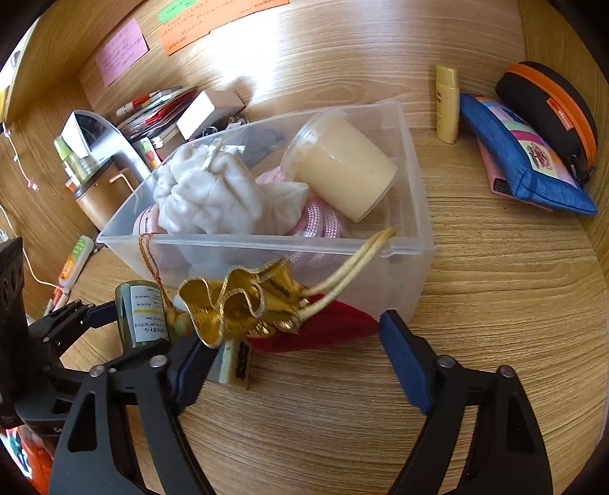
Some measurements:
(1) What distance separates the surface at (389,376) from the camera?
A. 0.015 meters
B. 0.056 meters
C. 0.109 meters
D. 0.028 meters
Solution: C. 0.109 meters
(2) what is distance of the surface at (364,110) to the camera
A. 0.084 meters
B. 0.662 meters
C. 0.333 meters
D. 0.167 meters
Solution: D. 0.167 meters
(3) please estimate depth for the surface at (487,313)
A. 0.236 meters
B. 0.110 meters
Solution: B. 0.110 meters
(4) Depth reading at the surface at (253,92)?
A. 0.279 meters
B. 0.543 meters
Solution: A. 0.279 meters
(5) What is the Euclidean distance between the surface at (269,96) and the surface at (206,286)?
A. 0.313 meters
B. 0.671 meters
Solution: A. 0.313 meters
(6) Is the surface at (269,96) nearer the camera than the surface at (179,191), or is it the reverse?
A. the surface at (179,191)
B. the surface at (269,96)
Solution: A. the surface at (179,191)
